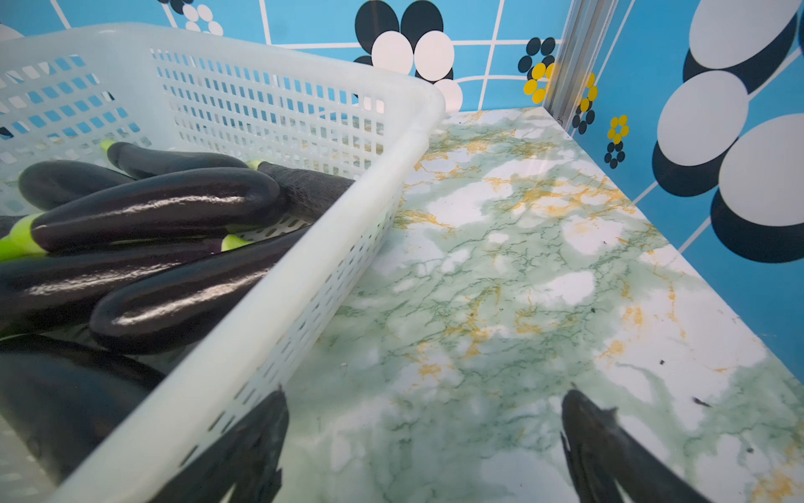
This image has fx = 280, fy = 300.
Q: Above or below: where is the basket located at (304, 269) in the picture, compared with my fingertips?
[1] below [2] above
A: [2]
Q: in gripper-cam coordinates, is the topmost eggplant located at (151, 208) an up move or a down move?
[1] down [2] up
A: [2]
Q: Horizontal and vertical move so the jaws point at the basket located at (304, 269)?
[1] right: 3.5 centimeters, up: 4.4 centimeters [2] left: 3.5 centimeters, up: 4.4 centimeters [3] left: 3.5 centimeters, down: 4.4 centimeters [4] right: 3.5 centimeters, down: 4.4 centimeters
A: [2]
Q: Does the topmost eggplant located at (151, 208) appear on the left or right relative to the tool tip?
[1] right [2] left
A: [2]
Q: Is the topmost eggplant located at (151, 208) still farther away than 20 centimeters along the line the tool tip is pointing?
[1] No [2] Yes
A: [1]
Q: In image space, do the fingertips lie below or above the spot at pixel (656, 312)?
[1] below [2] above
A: [1]
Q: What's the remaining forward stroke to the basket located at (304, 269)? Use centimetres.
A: 1.0 centimeters
